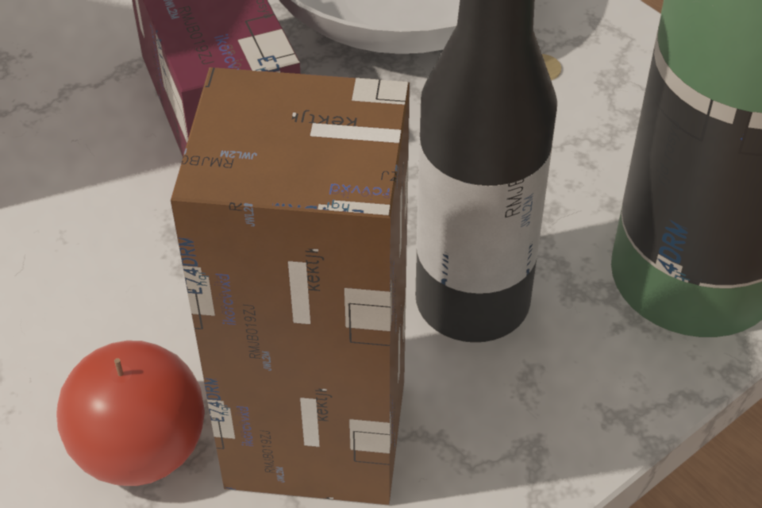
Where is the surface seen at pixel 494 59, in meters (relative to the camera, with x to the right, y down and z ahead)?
(0.047, -0.079, 0.532)

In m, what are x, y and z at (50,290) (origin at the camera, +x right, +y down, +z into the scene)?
(-0.173, 0.019, 0.680)

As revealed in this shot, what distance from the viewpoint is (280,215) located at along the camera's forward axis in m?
0.45

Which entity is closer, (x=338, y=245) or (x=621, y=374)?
(x=338, y=245)

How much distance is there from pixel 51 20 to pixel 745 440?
1028 mm

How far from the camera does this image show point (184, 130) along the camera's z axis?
0.70 metres

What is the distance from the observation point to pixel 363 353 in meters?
0.51

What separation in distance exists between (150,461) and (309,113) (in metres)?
0.18

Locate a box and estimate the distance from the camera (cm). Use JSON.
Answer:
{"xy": [298, 277], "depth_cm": 47.6}

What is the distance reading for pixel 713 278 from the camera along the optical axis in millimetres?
623

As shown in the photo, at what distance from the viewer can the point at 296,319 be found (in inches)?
19.53

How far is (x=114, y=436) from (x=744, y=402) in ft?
1.01

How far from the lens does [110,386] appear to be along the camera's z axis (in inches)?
22.31

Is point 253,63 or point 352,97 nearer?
point 352,97

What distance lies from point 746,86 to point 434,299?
0.19m

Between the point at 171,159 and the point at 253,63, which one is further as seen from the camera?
the point at 171,159

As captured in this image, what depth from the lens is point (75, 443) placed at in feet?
1.87

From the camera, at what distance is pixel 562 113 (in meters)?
0.76
